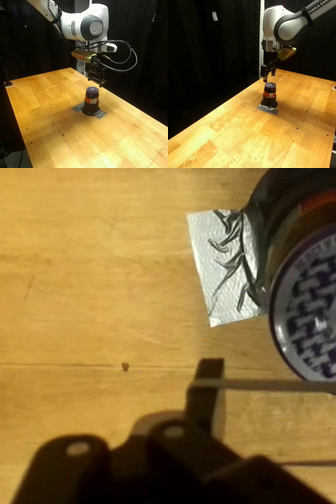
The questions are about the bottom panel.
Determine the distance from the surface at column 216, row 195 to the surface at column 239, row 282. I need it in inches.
2.1 in
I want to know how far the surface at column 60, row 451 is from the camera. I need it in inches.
4.4 in
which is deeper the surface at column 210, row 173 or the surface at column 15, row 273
the surface at column 15, row 273
